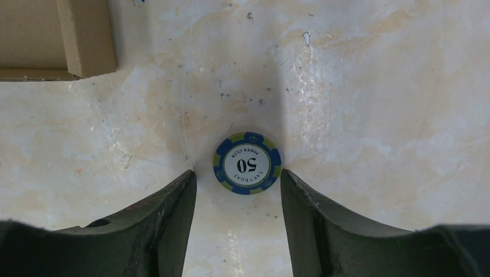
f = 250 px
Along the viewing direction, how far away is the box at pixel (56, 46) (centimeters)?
12.4
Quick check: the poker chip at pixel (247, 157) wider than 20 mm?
Yep
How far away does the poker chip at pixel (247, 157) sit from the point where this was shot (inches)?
5.7
